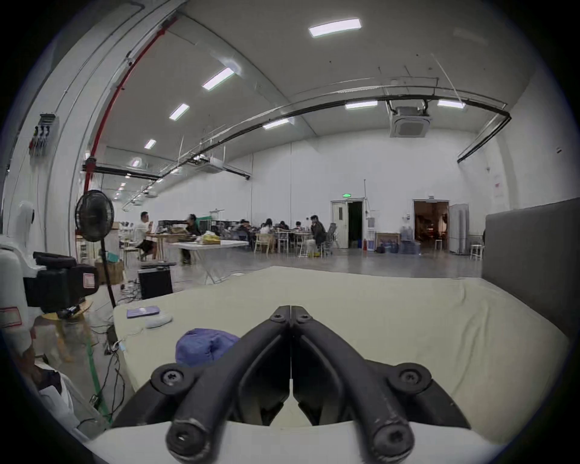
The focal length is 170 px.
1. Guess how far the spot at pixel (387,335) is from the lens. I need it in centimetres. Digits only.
47.7
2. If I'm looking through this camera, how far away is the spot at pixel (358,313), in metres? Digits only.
0.681
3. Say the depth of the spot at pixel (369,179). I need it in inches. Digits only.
251.1
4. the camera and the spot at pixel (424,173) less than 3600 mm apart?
No.
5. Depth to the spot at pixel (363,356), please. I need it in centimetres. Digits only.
39.8
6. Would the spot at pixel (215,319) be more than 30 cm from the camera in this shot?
Yes.
